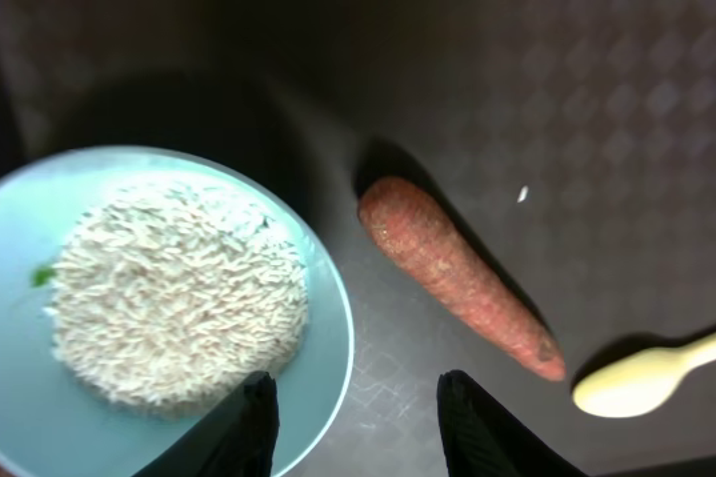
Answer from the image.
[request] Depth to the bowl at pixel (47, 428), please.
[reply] Looks like 14.4 centimetres.
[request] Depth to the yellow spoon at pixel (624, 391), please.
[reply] Looks like 20.4 centimetres.
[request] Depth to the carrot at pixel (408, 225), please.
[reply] Looks like 14.8 centimetres.
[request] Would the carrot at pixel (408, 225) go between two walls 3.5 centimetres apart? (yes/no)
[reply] yes
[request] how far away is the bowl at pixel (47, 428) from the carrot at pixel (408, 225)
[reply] Best guess: 14.0 centimetres.
